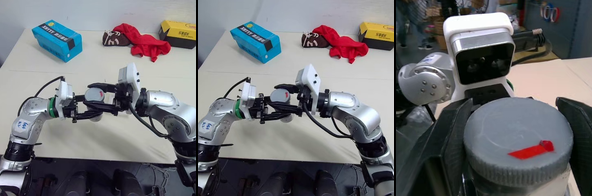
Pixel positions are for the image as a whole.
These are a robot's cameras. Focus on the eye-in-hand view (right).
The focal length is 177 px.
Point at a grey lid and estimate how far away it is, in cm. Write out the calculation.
Location: (518, 145)
Edge pixels: (464, 141), (572, 141)
Span in pixels = 572 − 464 = 108 px
Actual span ≈ 4.4 cm
Distance = focal length × actual span ÷ span in pixels = 177 × 4.4 ÷ 108 = 7.2 cm
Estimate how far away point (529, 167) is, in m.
0.061
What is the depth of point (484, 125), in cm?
8.0
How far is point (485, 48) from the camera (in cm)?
11.3
